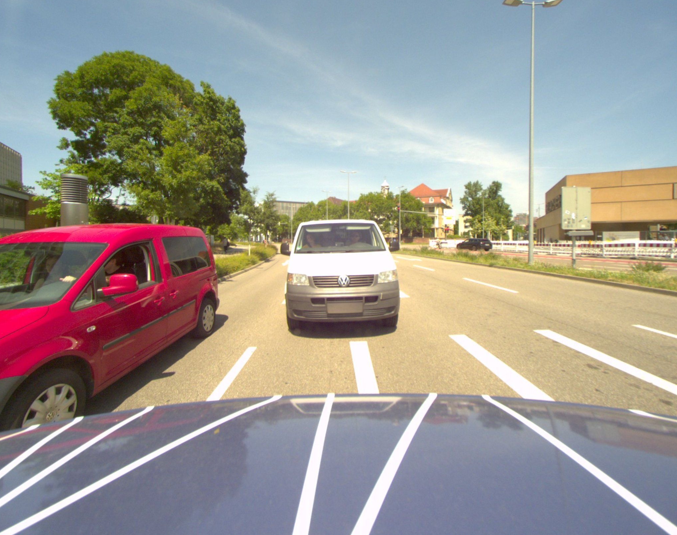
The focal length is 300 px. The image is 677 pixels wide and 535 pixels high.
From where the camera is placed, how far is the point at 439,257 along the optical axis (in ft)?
70.0

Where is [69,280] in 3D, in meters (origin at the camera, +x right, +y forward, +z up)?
(-3.34, 3.67, -0.15)

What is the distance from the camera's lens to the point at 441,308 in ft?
23.6

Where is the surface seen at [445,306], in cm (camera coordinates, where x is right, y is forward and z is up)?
(256, 741, -91)

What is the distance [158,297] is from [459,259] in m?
18.3

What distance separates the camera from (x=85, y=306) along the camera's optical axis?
2.64 meters

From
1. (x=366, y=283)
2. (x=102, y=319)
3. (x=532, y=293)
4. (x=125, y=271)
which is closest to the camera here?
(x=102, y=319)

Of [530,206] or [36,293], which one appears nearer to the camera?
[36,293]

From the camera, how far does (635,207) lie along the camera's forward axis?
2768 cm

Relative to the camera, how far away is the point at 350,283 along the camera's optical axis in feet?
14.8

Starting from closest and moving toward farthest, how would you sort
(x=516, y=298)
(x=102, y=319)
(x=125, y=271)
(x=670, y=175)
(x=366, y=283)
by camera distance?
(x=102, y=319)
(x=125, y=271)
(x=366, y=283)
(x=516, y=298)
(x=670, y=175)

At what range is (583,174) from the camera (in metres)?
29.1

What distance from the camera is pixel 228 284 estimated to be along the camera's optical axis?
1181cm

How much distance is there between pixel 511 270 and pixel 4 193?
102ft

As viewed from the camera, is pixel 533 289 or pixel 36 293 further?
pixel 533 289

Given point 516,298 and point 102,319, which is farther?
point 516,298

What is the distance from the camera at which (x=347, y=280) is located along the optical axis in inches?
175

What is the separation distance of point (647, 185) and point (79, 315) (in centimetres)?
3943

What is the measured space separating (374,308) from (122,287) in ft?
10.4

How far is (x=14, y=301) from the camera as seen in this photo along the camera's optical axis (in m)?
3.32

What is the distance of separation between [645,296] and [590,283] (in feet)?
5.56

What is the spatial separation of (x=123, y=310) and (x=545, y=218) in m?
51.2

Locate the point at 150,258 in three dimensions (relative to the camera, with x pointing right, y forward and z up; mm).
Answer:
(-2305, 3628, 120)
